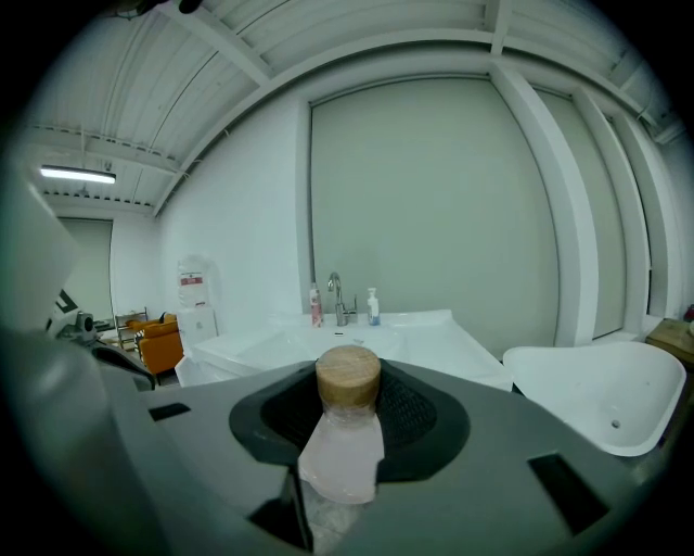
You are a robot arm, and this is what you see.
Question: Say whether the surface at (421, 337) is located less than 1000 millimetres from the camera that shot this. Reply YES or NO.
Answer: YES

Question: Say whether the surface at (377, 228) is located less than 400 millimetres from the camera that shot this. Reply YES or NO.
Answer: NO

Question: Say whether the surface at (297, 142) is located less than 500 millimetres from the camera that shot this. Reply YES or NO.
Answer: NO

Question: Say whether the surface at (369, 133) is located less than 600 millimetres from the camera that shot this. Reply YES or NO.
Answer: NO

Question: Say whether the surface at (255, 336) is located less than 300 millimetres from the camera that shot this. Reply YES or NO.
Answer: NO

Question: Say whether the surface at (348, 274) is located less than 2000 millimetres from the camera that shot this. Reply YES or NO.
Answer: YES

